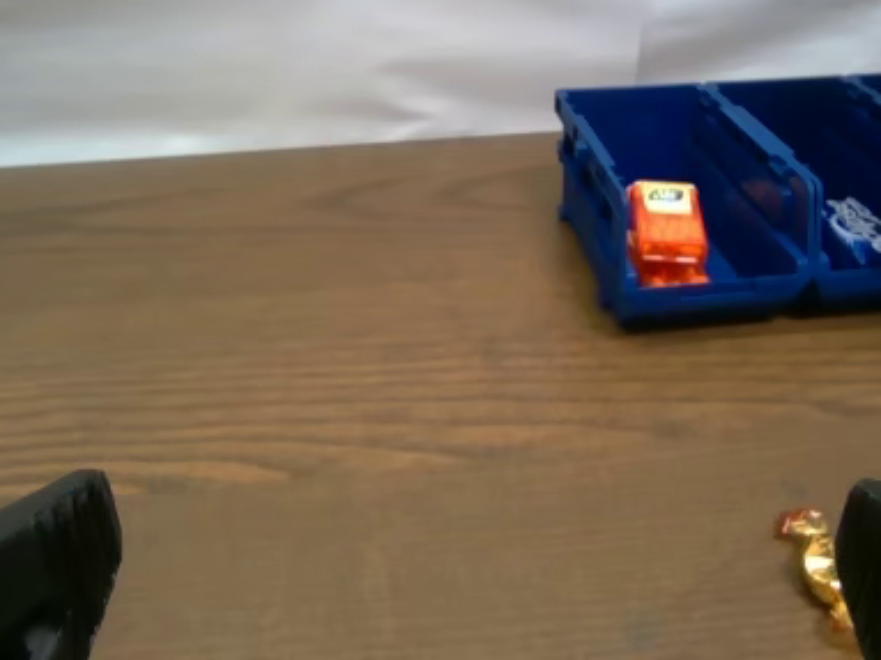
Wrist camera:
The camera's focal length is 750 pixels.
(1) does the gripper need to shift left to line up with the orange candy @ (665, 238)
Solution: No.
(2) how much further forward from fingertips to the orange candy @ (665, 238)
In cm, please. A rough figure will do.
Solution: 30 cm.
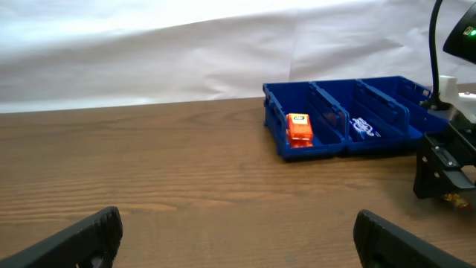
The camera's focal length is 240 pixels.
(3) does the gripper need to shift left to line up with the orange candy @ (300, 134)
Solution: No.
(4) how much further forward from fingertips to the orange candy @ (300, 134)
In cm, please. A rough figure will do.
Solution: 30 cm.
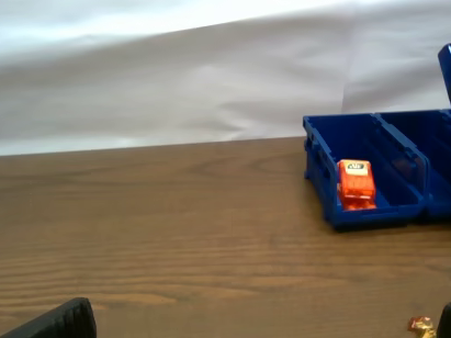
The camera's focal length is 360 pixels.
(5) does the gripper need to shift left to line up with the orange candy @ (356, 187)
Solution: No.
(6) how much further forward from fingertips to the orange candy @ (356, 187)
In cm, please. A rough figure will do.
Solution: 30 cm.
